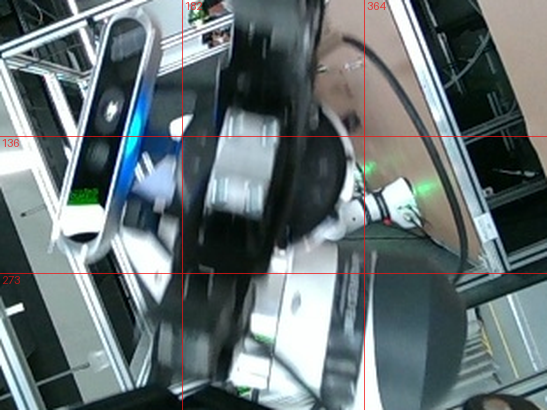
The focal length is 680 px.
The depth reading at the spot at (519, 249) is 2.146 metres.
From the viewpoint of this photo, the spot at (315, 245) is 0.291 metres away.
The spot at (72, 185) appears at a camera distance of 0.256 metres.
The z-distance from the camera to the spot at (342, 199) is 0.295 metres.
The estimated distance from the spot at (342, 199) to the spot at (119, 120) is 0.101 metres.
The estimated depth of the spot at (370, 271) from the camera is 0.292 metres.
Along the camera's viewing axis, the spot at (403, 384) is 0.287 metres out.
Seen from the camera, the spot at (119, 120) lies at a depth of 0.255 metres.
